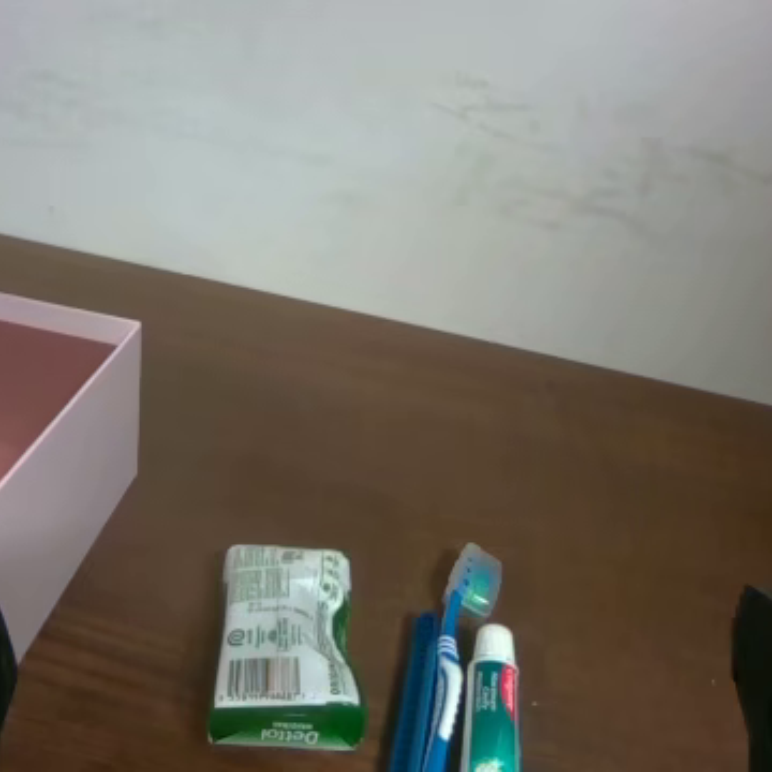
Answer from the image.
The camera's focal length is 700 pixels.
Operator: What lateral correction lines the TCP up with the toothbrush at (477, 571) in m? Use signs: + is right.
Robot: 0.064
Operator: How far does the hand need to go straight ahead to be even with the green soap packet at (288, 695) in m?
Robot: 0.104
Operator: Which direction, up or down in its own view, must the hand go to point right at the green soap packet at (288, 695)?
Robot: down
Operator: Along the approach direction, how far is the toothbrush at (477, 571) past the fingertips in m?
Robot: 0.203
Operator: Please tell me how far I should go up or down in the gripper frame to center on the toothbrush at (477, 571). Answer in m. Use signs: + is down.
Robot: 0.156
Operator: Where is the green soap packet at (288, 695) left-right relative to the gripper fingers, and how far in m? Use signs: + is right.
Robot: -0.021
